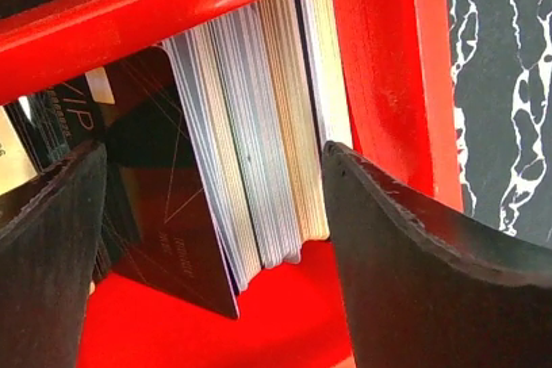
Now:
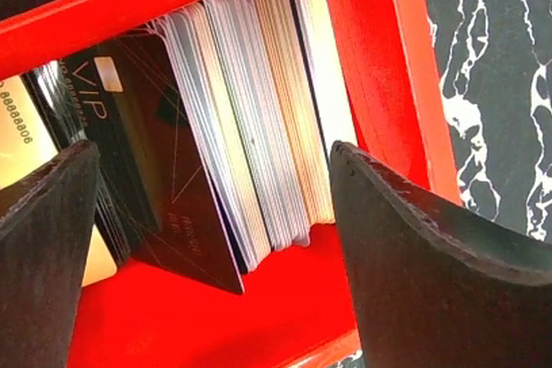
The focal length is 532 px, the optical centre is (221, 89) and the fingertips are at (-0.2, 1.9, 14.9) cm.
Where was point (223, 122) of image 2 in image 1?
[220, 138]
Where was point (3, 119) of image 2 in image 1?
out of view
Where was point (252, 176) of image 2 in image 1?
[246, 193]
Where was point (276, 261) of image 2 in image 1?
[266, 280]
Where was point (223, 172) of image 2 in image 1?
[217, 189]
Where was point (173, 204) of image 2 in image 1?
[166, 224]
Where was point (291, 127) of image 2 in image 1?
[289, 143]
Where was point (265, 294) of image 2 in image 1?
[257, 314]
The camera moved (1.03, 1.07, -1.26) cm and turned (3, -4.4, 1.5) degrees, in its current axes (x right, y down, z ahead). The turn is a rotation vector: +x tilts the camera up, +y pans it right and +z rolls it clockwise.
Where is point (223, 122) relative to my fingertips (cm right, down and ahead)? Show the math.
In image 1: (220, 138)
Lens distortion: small
With the camera's turn undone = (220, 138) rotated by (-3, 4.4, -1.5) degrees = (263, 166)
Disparity in y = 166 - 122 = 44 px
Pixels from centre = 166 - 89 = 77 px
Depth = (focal length * move down - pixels from centre * move ahead) / disparity = (532 * 1.07 - 77 * (-1.26)) / 44 = (569.24 - (-97.02)) / 44 = 666.26 / 44 = 15.1 cm
Right of the camera = (x - centre x) * depth / focal length = (223 - 221) * 15.1 / 532 = 0.1 cm
Down from the camera = (y - centre y) * depth / focal length = (122 - 89) * 15.1 / 532 = 0.9 cm
Offset = (right, down, depth) - fingertips = (0.1, 0.9, 15.1) - (-0.2, 1.9, 14.9) = (0.3, -1.0, 0.2) cm
Between the fingers? maybe
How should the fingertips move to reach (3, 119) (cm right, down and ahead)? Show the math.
In image 1: out of view, so can't triangulate
Estimated depth ≈ 16.3 cm
Right of the camera = (x - centre x) * depth / focal length = (3 - 221) * 16.3 / 532 = -6.7 cm
Down from the camera = (y - centre y) * depth / focal length = (119 - 89) * 16.3 / 532 = 0.9 cm
Offset = (right, down, depth) - fingertips = (-6.7, 0.9, 16.3) - (-0.2, 1.9, 14.9) = (-6.5, -1.0, 1.4) cm
Between the fingers? no
